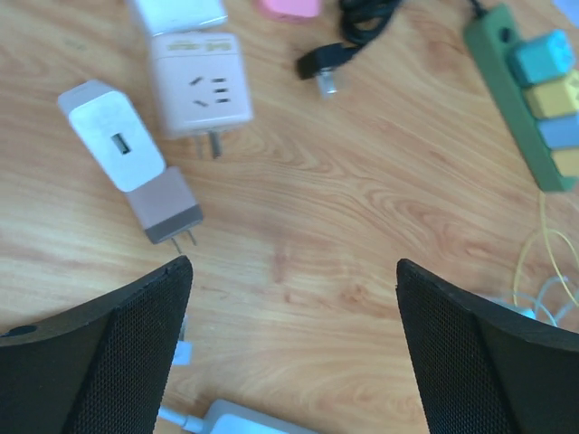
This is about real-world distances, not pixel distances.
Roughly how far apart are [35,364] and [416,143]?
37.1 centimetres

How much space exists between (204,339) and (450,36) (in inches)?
15.59

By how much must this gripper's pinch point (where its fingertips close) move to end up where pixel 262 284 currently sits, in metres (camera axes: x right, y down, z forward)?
(-0.027, 0.036, 0.157)

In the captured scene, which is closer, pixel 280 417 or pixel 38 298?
pixel 38 298

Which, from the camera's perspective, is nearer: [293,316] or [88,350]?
[88,350]

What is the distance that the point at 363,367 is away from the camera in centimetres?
36.1

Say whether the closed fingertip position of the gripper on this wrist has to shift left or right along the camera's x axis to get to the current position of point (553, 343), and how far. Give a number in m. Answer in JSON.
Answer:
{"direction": "right", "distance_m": 0.049}

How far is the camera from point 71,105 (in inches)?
7.30

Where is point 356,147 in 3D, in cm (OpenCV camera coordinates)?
(5.9, -6.9, 33.9)

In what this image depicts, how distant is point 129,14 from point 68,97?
0.089 metres

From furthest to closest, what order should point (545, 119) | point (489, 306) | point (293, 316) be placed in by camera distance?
1. point (545, 119)
2. point (293, 316)
3. point (489, 306)

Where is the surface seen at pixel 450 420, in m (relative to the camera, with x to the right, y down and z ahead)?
(0.043, 0.056, 0.096)

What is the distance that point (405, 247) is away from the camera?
1.228 ft

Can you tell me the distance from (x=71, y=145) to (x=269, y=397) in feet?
0.852

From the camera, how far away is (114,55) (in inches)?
9.67

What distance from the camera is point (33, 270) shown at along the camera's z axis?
234 mm

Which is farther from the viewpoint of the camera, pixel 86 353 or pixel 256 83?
pixel 256 83

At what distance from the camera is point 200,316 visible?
0.934 ft

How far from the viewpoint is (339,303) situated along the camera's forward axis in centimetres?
34.3

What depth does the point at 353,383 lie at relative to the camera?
0.357 meters

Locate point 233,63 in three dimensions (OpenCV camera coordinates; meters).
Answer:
(-0.040, -0.100, 0.226)

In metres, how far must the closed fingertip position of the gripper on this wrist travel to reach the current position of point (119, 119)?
0.129

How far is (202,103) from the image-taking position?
0.219 meters

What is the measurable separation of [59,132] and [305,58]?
0.189 m

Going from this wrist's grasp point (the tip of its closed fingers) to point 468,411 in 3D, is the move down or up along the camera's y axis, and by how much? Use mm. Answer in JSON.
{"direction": "down", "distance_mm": 28}

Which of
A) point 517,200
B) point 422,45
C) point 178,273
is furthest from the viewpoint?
point 517,200

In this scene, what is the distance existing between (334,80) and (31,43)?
0.228 meters
